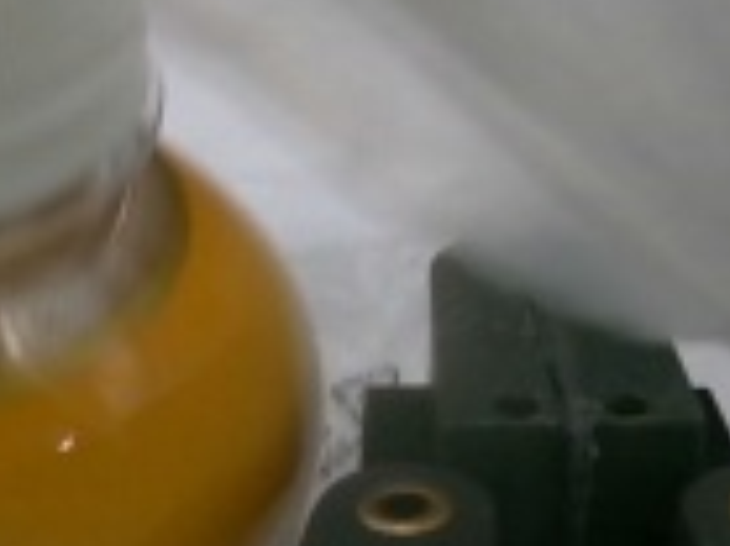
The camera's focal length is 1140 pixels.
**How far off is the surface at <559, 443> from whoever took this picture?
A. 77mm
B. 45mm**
A

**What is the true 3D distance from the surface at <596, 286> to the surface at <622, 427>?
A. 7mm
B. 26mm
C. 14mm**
B

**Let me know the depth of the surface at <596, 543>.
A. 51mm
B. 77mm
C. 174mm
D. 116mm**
B

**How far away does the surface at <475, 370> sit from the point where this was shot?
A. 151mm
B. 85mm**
B

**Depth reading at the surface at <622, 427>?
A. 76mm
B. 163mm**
A

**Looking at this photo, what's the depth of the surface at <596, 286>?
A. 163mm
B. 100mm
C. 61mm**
B

